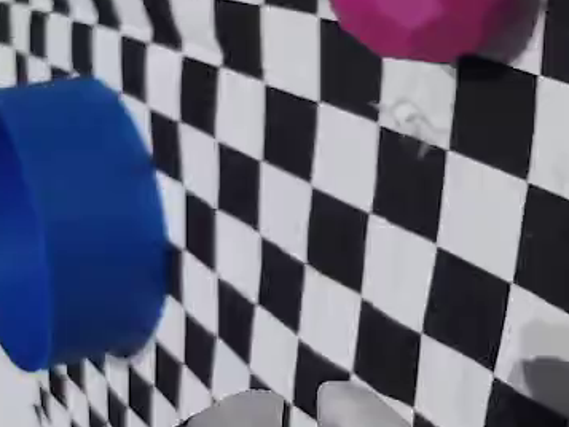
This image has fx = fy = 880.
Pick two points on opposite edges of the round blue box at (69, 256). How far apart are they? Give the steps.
Real size: about 9.0 cm
Opposite edges: (37, 85), (88, 356)
Size in the image = sqrt((88 - 37)^2 + (356 - 85)^2) = 276 px
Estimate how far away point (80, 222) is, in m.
0.25
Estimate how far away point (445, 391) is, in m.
0.18
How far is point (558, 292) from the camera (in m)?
0.15
